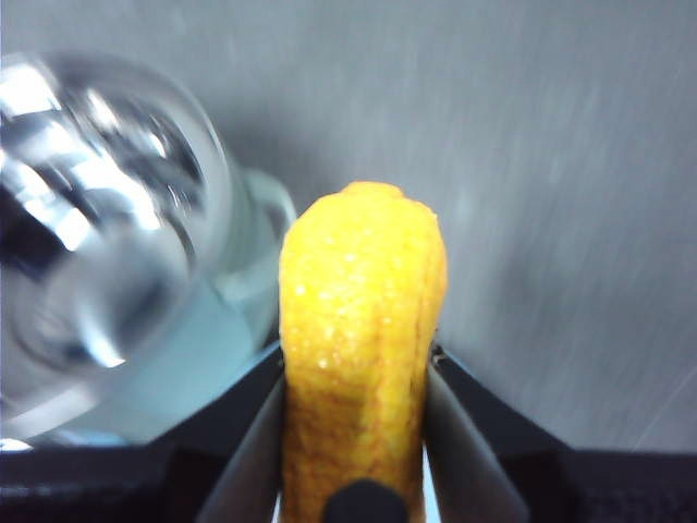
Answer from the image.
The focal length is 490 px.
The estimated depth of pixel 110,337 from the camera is 13.3 in.
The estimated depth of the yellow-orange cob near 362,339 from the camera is 3.9 in.
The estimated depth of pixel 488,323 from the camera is 14.1 in.
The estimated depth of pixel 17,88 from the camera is 12.0 in.
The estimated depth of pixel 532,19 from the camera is 18.6 in.
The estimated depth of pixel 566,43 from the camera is 18.0 in.
